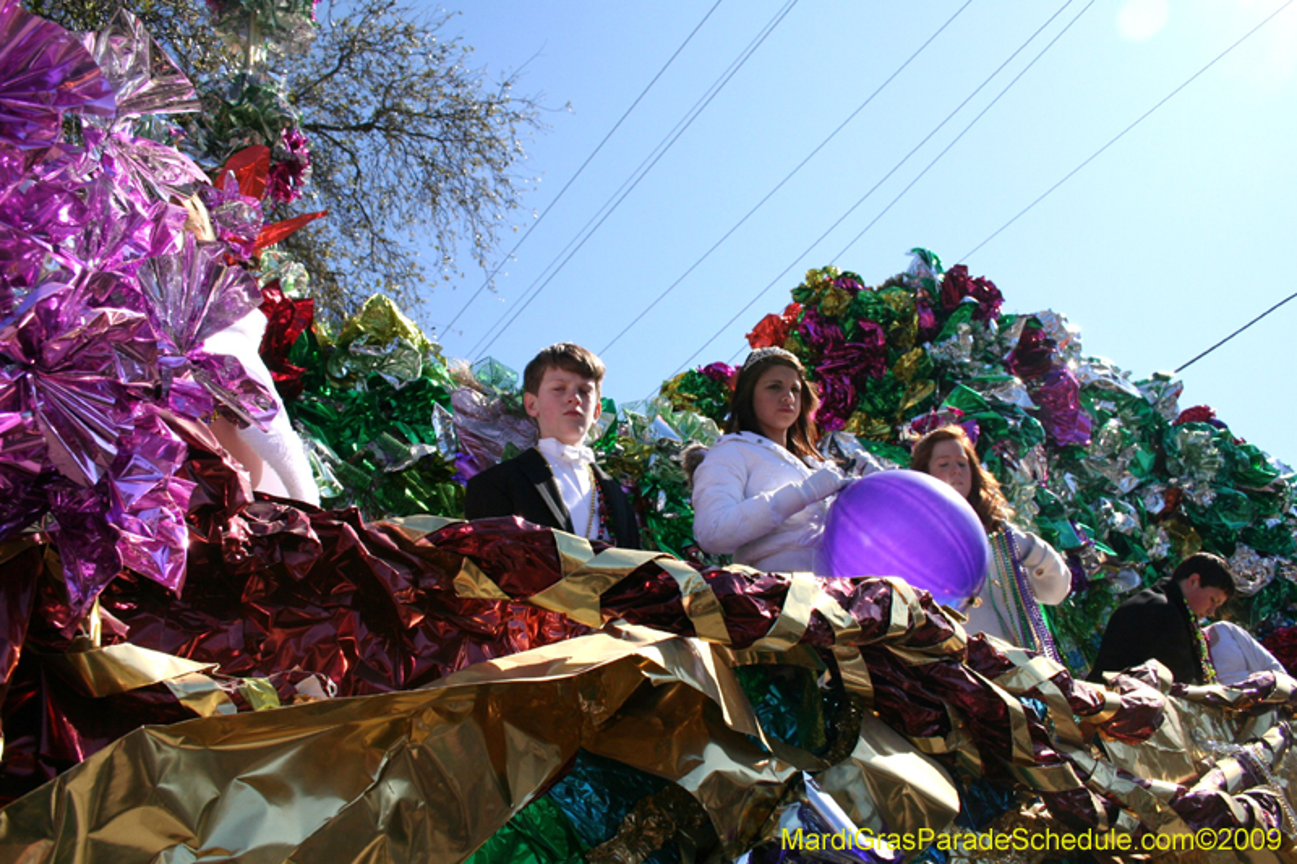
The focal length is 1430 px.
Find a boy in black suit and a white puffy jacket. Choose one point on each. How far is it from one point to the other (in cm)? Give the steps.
Boy in black suit: pixel (558, 457), depth ≈ 335.7 cm
White puffy jacket: pixel (762, 503), depth ≈ 316.0 cm
Difference across the image ≈ 47.3 cm
Depth difference = 335.7 - 316.0 = 19.7 cm
Total distance = √(difference across the image² + depth difference²) = √(47.3² + 19.7²) = 51.2 cm
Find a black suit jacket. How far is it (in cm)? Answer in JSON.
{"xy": [543, 496], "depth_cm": 316.4}
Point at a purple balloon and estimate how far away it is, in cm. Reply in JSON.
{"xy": [908, 535], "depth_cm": 291.0}
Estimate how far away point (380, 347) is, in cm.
354.9
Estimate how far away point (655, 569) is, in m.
2.172
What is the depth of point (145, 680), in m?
1.881
